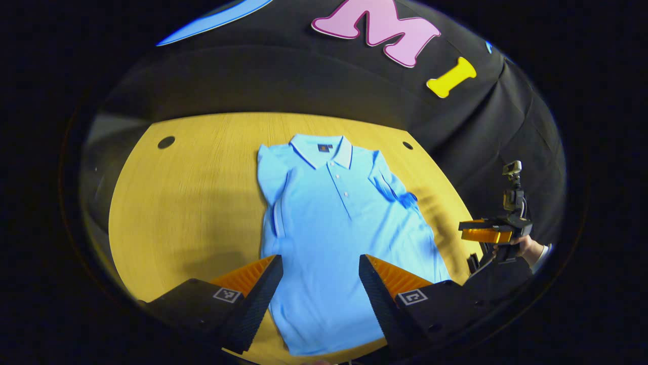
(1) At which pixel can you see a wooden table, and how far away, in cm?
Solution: (x=192, y=203), 21.1 cm
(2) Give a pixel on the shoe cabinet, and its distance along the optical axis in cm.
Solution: No shoe cabinet in view
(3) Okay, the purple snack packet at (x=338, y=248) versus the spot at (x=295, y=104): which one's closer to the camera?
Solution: Not in frame
